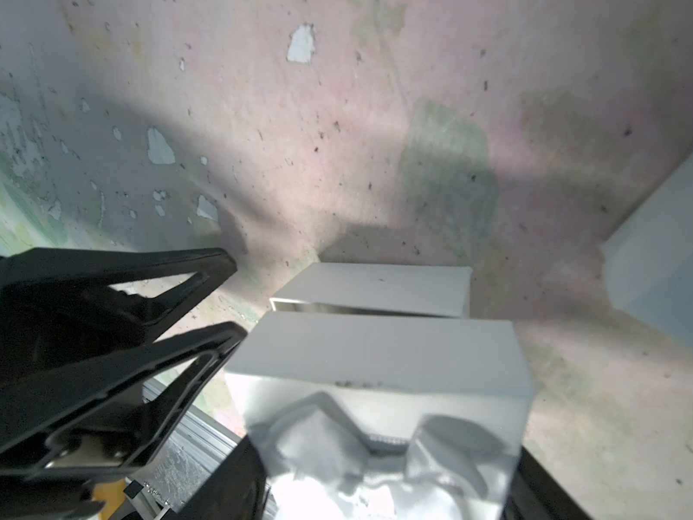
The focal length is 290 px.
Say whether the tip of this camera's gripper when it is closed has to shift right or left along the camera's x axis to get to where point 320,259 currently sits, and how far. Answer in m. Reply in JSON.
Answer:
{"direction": "left", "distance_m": 0.020}

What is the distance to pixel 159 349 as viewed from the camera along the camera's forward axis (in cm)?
11.6

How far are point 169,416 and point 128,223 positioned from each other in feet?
0.43

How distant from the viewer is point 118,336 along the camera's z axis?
155mm

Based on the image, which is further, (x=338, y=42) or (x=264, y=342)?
(x=338, y=42)

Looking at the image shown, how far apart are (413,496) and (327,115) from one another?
112 mm

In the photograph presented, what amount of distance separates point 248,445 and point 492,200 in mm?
102

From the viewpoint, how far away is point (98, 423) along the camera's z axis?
0.375ft

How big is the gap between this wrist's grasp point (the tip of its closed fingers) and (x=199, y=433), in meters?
0.32

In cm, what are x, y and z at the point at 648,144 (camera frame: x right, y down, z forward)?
(7.9, -2.8, 7.1)

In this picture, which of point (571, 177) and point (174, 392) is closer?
point (571, 177)

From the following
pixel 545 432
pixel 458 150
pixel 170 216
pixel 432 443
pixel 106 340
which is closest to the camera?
pixel 432 443

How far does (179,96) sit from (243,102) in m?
0.04

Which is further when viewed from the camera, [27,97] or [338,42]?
[27,97]

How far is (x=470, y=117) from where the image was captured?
8.8 centimetres

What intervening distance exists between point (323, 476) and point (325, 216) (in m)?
0.09

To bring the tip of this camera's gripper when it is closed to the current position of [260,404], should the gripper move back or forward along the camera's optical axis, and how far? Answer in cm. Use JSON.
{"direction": "back", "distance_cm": 2.2}

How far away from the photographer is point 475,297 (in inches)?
4.32

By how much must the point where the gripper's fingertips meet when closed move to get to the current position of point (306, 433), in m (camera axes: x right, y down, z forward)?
(-0.018, -0.016, -0.025)

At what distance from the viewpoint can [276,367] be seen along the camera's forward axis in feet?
0.23

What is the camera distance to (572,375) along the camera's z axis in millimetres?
103

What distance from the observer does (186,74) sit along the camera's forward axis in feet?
0.43

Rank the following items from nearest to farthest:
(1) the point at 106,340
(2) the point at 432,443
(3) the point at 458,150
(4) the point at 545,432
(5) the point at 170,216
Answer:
(2) the point at 432,443
(3) the point at 458,150
(4) the point at 545,432
(1) the point at 106,340
(5) the point at 170,216

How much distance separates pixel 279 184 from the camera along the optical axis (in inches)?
5.23

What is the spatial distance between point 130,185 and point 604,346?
246 millimetres

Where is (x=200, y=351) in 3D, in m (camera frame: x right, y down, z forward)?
(-0.059, 0.035, 0.123)

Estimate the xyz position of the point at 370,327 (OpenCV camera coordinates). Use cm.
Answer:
(0.7, 1.7, 7.6)
